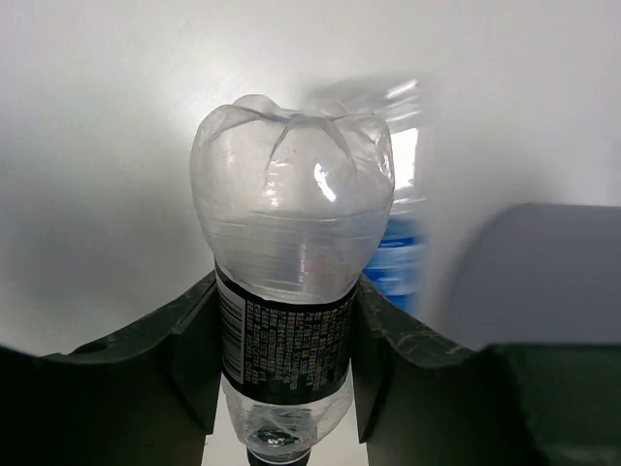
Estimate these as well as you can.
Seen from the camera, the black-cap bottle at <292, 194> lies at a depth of 10.7 centimeters.
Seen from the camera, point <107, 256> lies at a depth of 24.0 centimeters.
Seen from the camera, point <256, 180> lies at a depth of 10.8 centimeters.
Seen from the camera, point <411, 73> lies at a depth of 30.3 centimeters.
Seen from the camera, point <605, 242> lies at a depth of 24.6 centimeters.
